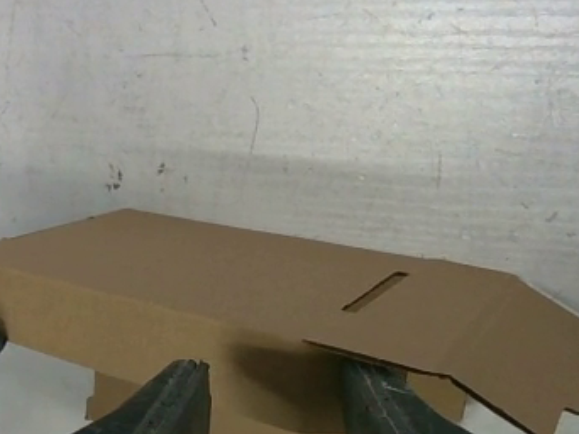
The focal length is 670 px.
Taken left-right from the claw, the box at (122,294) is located 1.5 in left.
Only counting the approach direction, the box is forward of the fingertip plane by 1.0 in.
